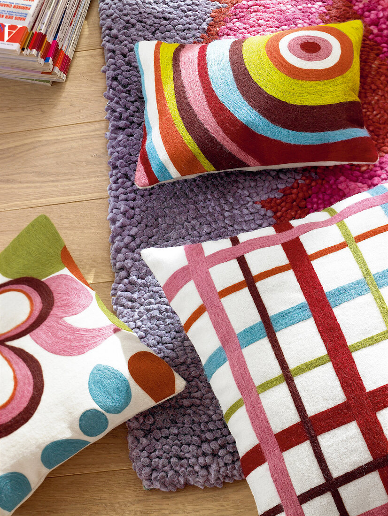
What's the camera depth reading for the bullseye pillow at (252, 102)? 1.23 m
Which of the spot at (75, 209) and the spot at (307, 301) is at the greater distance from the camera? the spot at (75, 209)
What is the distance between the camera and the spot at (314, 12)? 1.46 m
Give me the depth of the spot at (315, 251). 1.11 m
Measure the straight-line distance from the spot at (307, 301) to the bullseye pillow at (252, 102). 0.45 m
